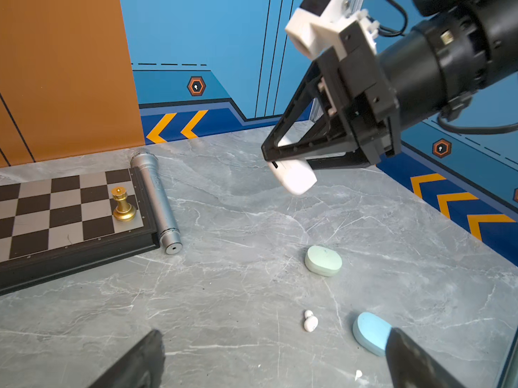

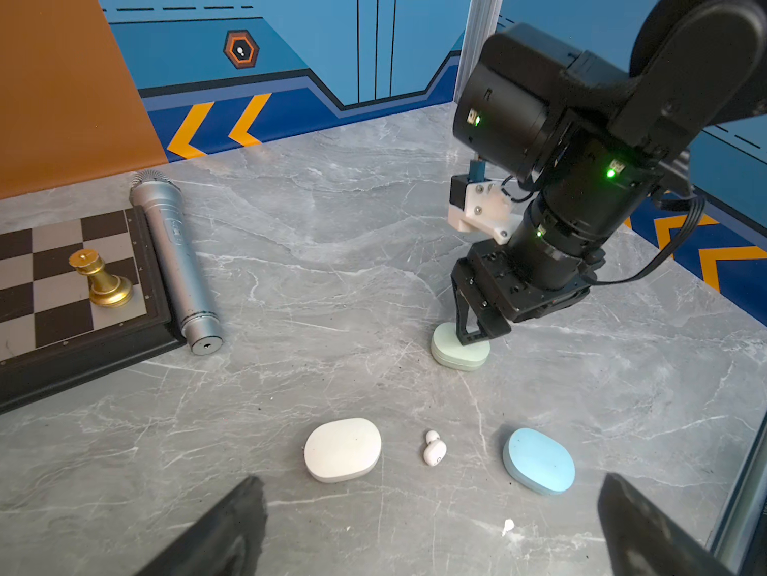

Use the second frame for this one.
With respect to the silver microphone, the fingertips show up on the right side of the frame.
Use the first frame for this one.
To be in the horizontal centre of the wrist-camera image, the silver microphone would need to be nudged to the right.
